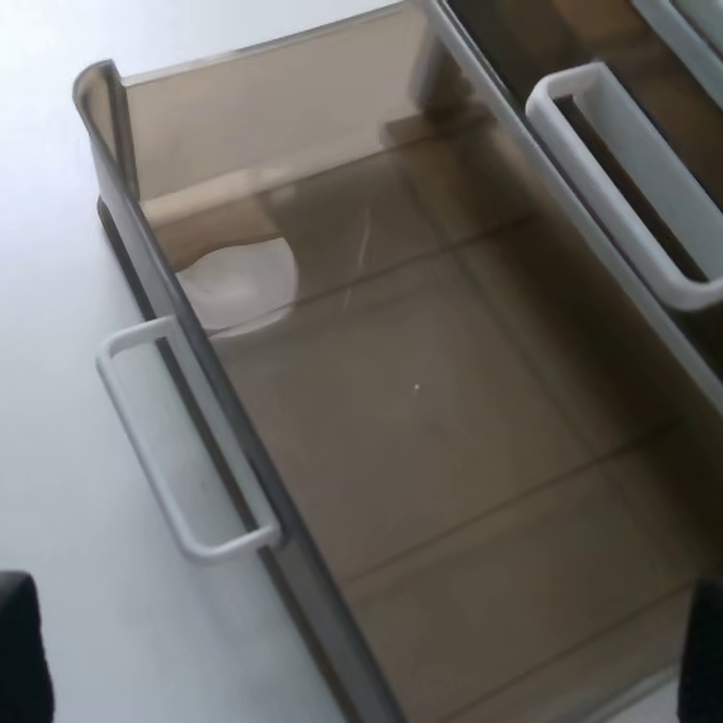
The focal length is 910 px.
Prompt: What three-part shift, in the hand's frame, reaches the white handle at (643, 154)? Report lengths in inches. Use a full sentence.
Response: Seen from the gripper's frame, the fingertips reach the white handle at (643, 154) by moving 4.5 inches right, 0.6 inches up and 9.0 inches forward.

